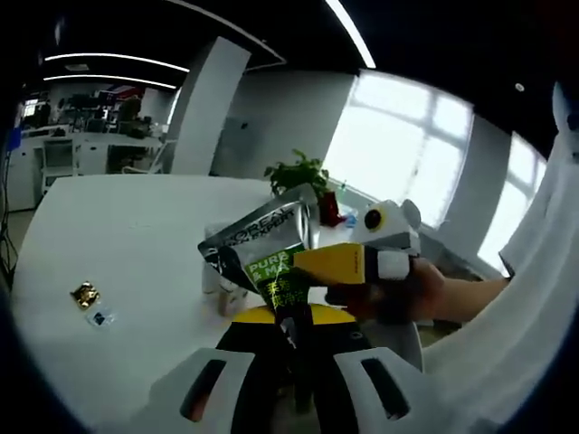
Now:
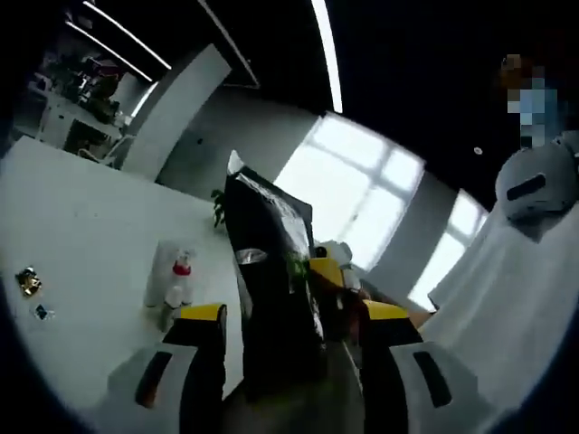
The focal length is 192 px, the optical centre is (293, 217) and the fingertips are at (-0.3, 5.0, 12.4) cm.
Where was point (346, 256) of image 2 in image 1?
[404, 218]
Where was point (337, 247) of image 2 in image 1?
[395, 208]
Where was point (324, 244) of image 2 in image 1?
[378, 206]
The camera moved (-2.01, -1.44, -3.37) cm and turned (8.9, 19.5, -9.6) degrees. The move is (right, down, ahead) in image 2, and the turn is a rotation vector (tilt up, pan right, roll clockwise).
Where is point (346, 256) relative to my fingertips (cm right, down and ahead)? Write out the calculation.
Same point in image 1: (404, 218)
Lens distortion: too large to triangulate
Depth ~ 26.2 cm
Right of the camera ~ 7.5 cm
Down from the camera ~ 5.6 cm
Offset = (right, down, depth) - fingertips = (7.5, 5.6, 26.2) - (-0.3, 5.0, 12.4) = (7.8, 0.6, 13.8) cm
Is that point where the fingertips would close? no
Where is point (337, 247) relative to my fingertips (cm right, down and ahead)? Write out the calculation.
Same point in image 1: (395, 208)
Lens distortion: too large to triangulate
Depth ~ 27.3 cm
Right of the camera ~ 6.5 cm
Down from the camera ~ 4.4 cm
Offset = (right, down, depth) - fingertips = (6.5, 4.4, 27.3) - (-0.3, 5.0, 12.4) = (6.8, -0.6, 14.9) cm
Is that point where the fingertips would close? no
